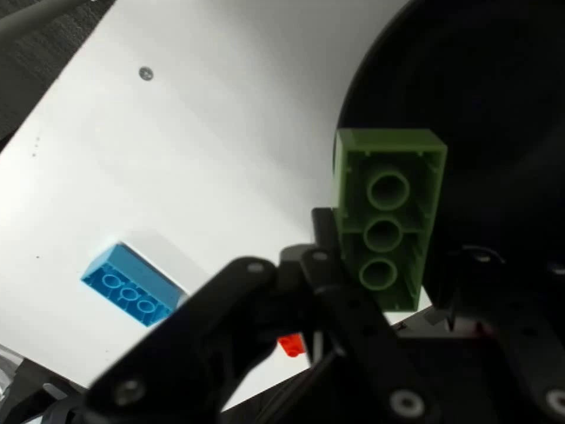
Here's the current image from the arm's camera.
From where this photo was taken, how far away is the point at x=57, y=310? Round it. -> 0.37m
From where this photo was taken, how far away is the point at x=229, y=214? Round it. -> 0.30m
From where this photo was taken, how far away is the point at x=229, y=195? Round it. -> 0.29m
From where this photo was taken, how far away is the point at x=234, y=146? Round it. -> 0.27m
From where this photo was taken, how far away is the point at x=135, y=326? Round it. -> 0.37m
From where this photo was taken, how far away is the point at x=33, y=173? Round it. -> 0.30m
